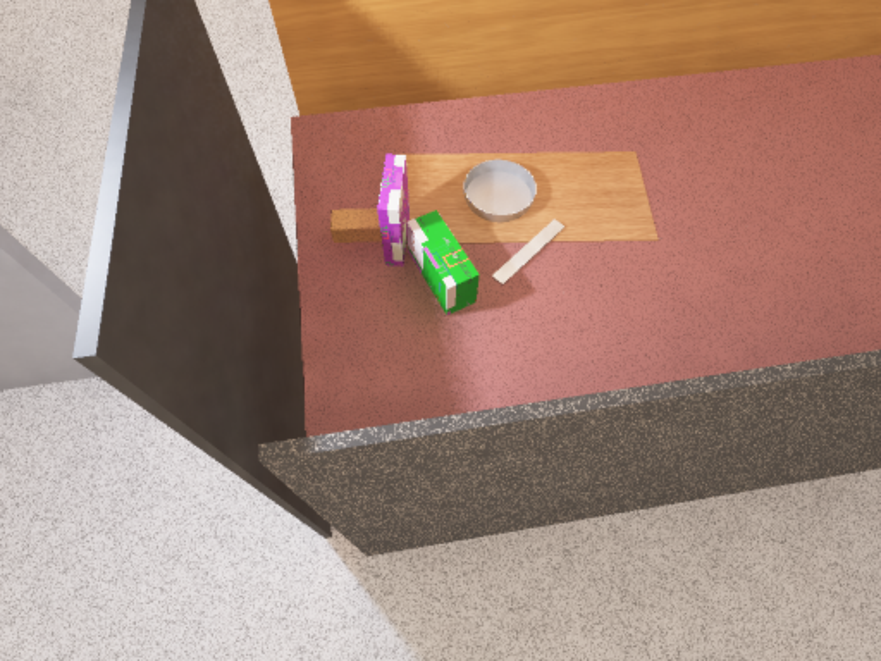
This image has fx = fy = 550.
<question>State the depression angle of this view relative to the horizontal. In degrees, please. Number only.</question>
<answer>62</answer>
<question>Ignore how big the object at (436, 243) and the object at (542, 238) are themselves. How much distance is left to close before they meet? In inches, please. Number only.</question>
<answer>2.1</answer>
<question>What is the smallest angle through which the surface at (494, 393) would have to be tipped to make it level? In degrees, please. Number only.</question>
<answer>0</answer>
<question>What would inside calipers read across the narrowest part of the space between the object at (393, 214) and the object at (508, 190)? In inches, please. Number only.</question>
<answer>4.4</answer>
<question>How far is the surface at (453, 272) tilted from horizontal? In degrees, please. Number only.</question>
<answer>1</answer>
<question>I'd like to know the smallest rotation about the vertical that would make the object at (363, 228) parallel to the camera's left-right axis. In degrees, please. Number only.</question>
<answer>2</answer>
